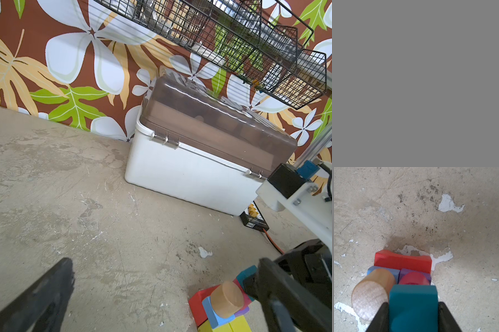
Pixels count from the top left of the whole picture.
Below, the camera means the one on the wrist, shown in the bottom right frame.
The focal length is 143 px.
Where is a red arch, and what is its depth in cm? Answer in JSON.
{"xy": [401, 260], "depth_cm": 14.7}
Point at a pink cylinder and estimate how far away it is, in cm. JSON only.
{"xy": [414, 278], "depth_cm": 12.0}
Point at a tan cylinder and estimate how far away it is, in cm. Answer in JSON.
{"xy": [371, 296], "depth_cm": 10.4}
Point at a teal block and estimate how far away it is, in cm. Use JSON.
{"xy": [413, 312], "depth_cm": 8.6}
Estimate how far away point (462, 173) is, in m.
0.177
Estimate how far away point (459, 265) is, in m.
0.174
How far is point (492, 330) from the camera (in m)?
0.171
